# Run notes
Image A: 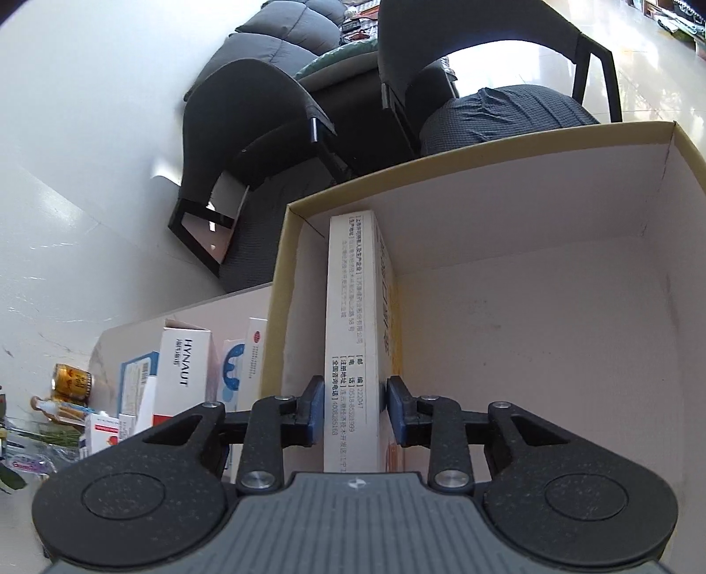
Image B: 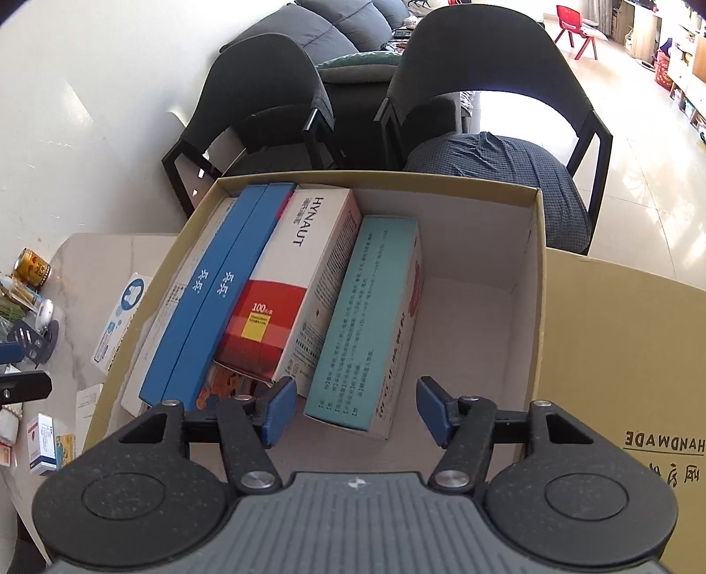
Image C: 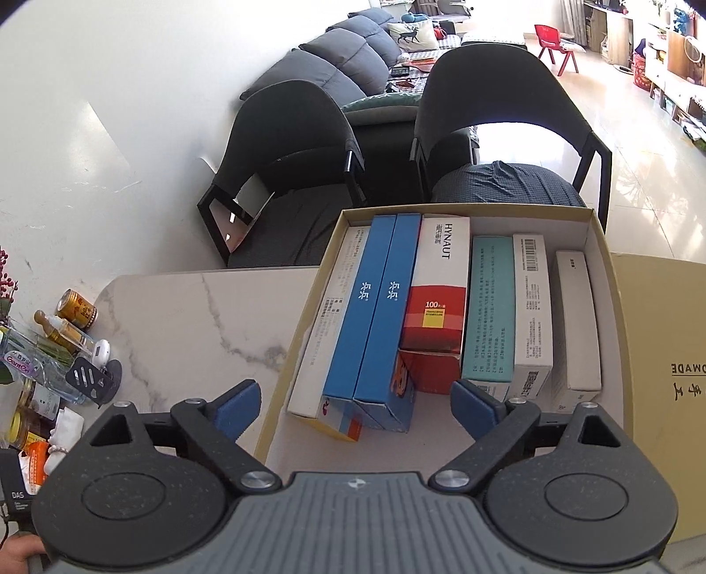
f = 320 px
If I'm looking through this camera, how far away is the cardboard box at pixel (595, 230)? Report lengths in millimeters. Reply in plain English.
Depth: 230 millimetres.
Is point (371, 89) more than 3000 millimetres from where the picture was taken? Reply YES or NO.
NO
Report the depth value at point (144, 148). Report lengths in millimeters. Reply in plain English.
I'd estimate 722 millimetres.
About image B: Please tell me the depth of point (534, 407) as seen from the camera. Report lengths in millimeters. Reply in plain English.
I'd estimate 85 millimetres.
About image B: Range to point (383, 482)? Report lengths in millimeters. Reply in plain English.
It's about 58 millimetres away.
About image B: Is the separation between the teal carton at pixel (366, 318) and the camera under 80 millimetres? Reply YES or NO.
NO
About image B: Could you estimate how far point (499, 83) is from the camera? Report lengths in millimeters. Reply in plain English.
I'd estimate 677 millimetres.
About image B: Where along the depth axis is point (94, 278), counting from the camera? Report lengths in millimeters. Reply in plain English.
Around 444 millimetres.
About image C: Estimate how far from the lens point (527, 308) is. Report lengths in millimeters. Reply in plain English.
Depth: 240 millimetres.
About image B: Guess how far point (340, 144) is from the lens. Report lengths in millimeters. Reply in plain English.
Looks like 935 millimetres.
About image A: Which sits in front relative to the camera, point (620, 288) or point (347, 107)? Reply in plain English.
Pretty sure it's point (620, 288).
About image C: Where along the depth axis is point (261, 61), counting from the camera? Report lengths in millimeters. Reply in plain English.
Its depth is about 1125 millimetres.
